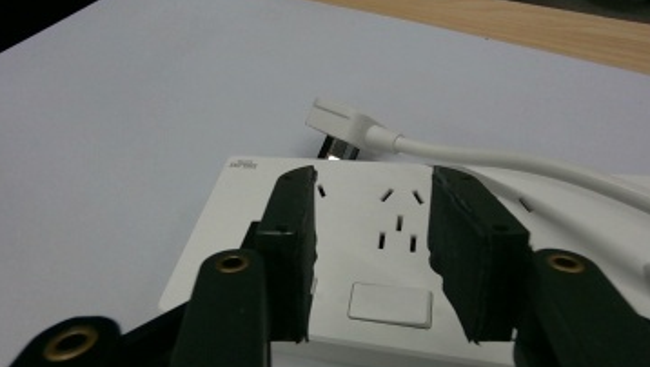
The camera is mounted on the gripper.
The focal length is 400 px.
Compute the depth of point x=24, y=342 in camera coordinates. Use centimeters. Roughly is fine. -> 19 centimeters
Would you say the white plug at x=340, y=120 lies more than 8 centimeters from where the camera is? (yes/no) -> yes
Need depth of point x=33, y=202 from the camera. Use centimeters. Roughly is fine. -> 25 centimeters
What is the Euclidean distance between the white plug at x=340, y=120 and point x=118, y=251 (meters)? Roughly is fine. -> 0.14 meters
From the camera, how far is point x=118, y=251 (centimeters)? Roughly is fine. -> 21 centimeters
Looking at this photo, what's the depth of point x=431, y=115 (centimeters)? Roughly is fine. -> 24 centimeters
